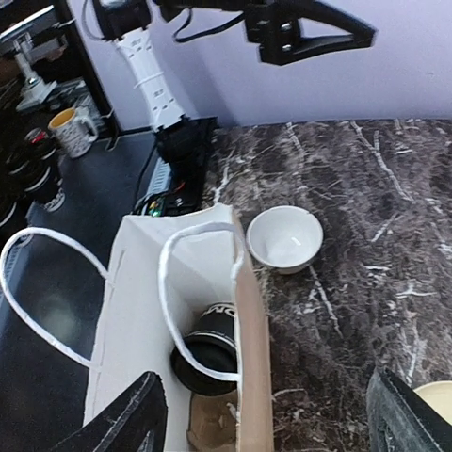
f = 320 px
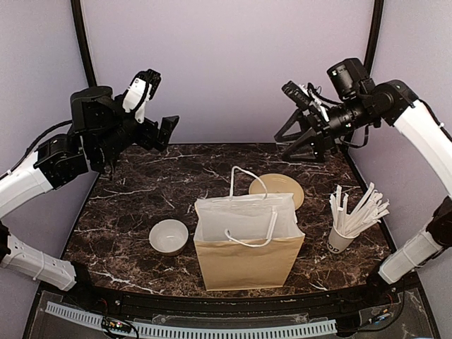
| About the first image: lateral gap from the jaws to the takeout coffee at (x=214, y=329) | Left: 61 millimeters |
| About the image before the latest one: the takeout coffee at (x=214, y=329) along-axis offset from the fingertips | 208 millimeters |
